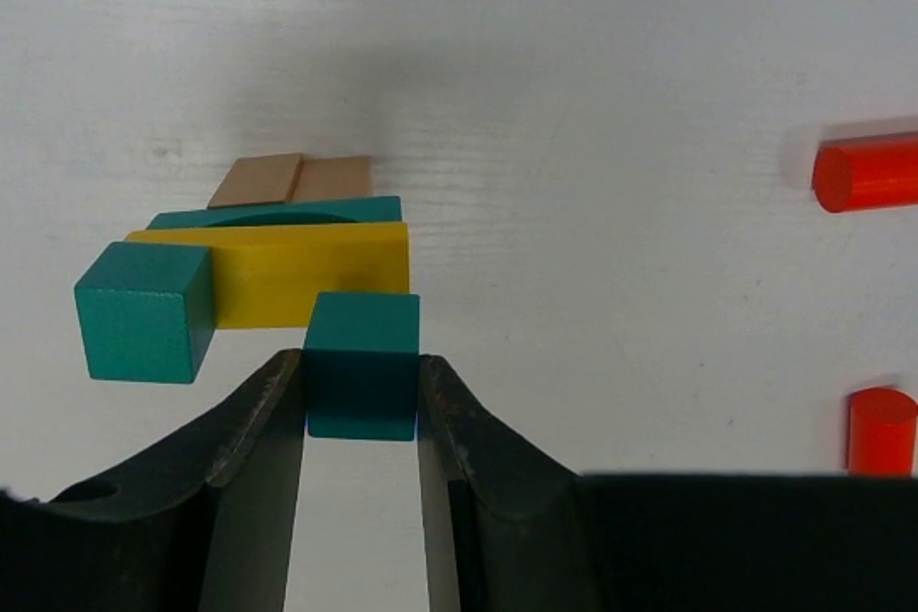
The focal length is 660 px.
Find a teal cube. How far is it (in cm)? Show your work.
Pixel: (144, 311)
Edges: (78, 312), (215, 312)
Size in pixels = 215 - 78 = 137 px
Actual size ≈ 3.2 cm
Distance = focal length * actual size / size in pixels = 660 * 3.2 / 137 = 15.4 cm
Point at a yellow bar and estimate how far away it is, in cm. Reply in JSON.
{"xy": [301, 278], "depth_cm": 17.0}
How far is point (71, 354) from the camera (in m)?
0.284
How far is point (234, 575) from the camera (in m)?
0.077
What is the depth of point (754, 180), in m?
0.250
